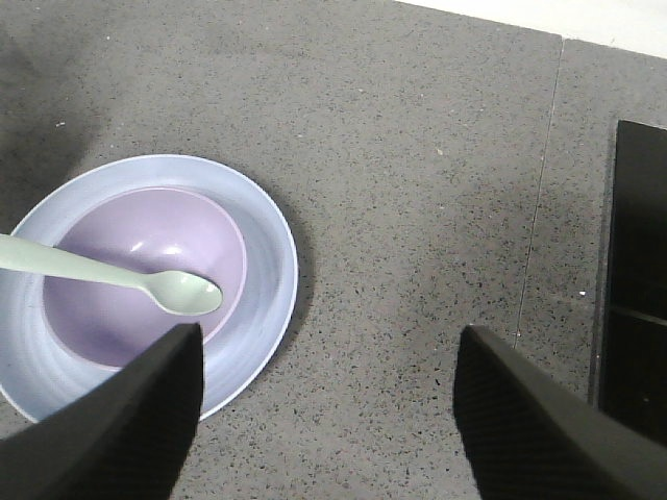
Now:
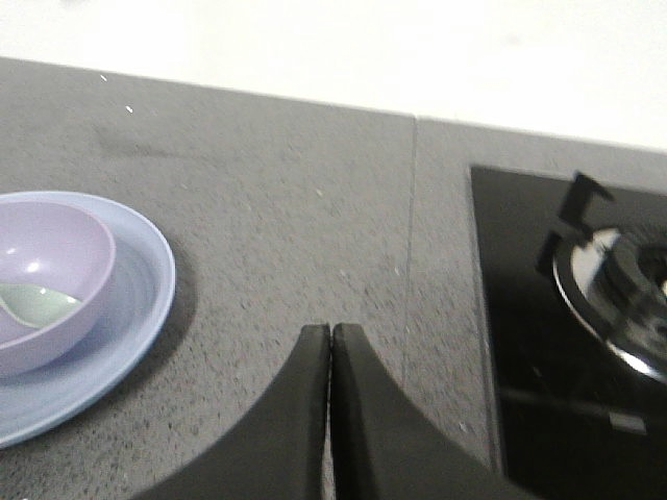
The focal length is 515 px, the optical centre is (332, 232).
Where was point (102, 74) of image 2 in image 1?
out of view
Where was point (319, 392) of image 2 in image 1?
on the gripper
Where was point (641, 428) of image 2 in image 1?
out of view
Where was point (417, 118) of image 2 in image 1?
[564, 41]
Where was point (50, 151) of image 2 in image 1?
[166, 82]
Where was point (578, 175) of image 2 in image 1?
out of view
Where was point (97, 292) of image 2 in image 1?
[235, 311]
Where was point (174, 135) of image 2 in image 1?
[288, 62]
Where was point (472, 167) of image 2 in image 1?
[621, 121]
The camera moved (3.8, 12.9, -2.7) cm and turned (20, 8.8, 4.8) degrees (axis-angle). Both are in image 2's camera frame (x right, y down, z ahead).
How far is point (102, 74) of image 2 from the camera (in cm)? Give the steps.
Match in image 1: out of view, so can't triangulate
Depth: about 68.1 cm
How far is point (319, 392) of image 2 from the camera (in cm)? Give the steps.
Match in image 1: it moves with the camera, so can't triangulate
Depth: about 8.7 cm
